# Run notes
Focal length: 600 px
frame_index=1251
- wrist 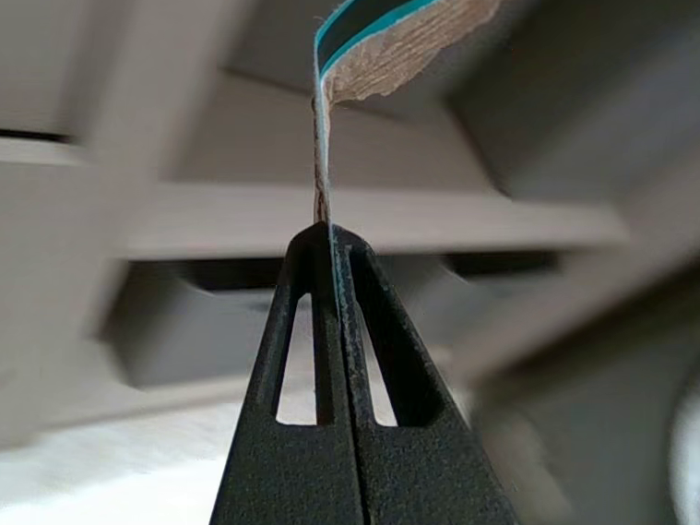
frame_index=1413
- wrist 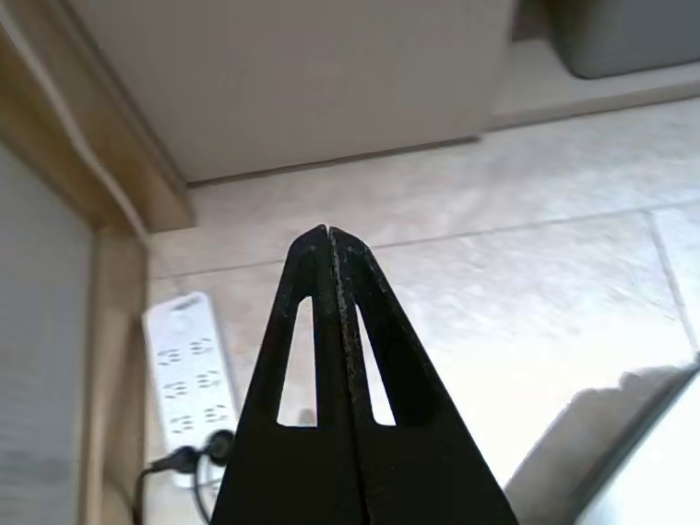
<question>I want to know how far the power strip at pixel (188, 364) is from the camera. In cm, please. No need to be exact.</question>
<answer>71 centimeters</answer>
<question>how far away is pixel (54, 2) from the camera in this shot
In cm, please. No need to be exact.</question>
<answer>47 centimeters</answer>
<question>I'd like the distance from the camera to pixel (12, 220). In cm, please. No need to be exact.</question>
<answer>51 centimeters</answer>
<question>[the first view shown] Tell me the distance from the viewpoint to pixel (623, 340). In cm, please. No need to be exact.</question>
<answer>89 centimeters</answer>
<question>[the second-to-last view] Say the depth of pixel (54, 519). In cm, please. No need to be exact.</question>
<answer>69 centimeters</answer>
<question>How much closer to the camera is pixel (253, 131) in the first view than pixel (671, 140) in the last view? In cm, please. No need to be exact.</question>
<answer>20 centimeters</answer>
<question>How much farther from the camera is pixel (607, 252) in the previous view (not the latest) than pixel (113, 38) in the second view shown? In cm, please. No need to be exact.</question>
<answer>35 centimeters</answer>
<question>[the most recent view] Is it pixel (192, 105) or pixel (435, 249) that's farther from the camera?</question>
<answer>pixel (435, 249)</answer>
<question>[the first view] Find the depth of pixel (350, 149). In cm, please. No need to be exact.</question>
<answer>66 centimeters</answer>
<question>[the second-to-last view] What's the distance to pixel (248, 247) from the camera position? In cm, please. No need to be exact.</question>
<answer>51 centimeters</answer>
